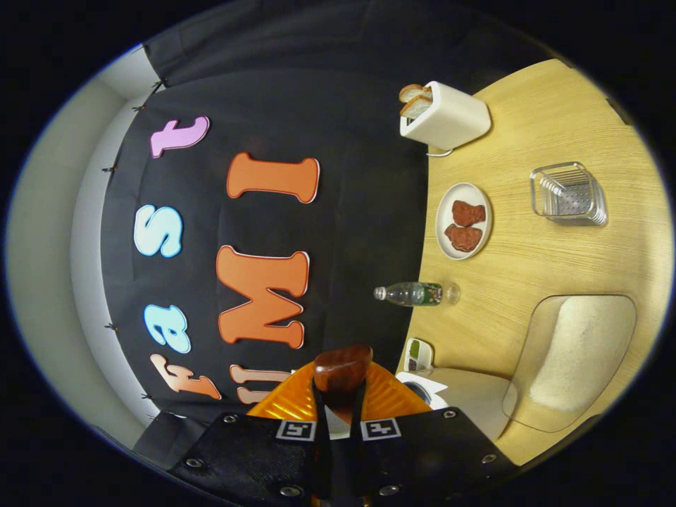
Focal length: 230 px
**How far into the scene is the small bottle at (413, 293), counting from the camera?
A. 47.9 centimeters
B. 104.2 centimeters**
A

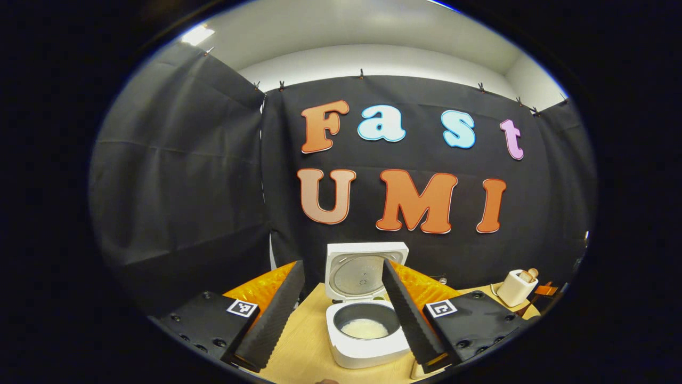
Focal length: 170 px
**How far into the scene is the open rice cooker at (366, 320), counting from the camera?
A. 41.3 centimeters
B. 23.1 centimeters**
A

